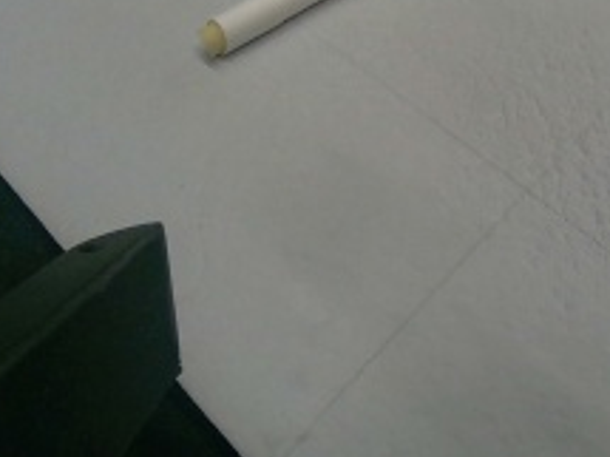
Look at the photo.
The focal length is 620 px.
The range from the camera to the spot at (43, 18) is 0.26 metres.
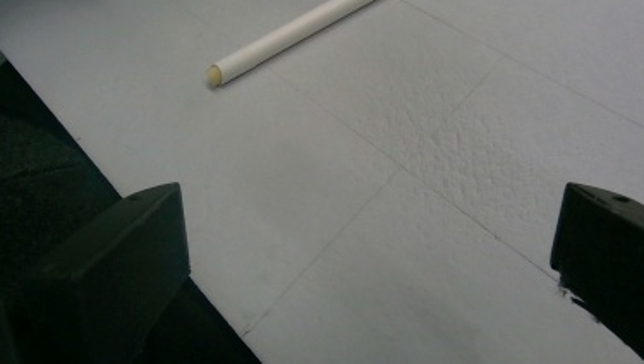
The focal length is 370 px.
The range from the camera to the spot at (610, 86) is 0.19 metres.
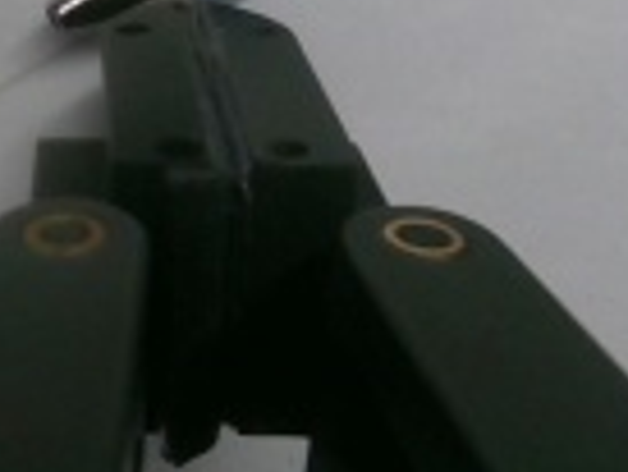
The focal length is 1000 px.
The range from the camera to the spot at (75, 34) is 0.10 metres.
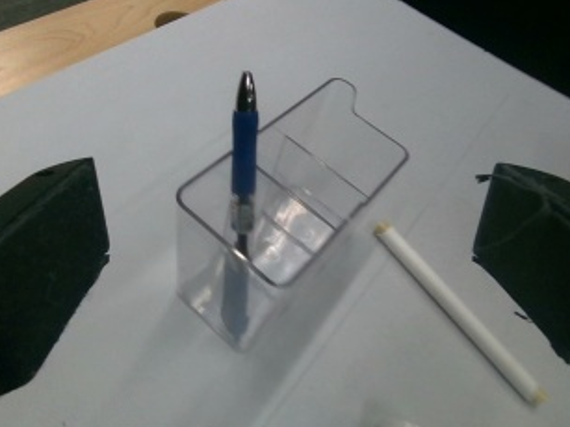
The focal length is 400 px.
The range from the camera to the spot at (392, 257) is 0.30 metres.
